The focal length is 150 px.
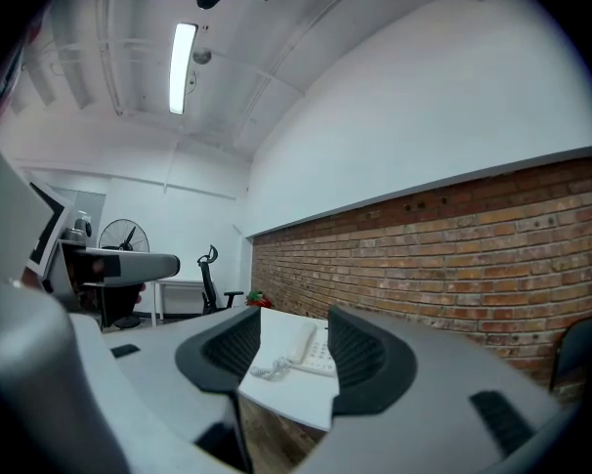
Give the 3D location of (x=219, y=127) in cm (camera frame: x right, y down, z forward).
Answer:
(-130.3, -186.8, 200.1)

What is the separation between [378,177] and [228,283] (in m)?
2.48

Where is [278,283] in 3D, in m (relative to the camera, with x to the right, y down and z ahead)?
(-0.195, 0.537, 1.640)

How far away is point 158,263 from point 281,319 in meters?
0.80

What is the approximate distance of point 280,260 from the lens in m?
1.66

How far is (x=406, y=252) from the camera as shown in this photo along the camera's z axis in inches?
26.03

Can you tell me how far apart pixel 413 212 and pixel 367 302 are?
568 millimetres

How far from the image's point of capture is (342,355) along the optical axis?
77 millimetres

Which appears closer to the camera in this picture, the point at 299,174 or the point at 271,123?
the point at 299,174

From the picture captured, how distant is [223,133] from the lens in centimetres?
214.3

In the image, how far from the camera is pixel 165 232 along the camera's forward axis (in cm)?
181.1

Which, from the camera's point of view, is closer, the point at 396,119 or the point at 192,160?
the point at 396,119

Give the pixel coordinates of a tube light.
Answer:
(184,56)

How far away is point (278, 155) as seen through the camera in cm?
172.8

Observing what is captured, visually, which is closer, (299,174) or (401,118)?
(401,118)

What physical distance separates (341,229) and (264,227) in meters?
1.06

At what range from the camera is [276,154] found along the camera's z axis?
69.92 inches

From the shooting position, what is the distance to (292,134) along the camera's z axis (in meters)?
1.50
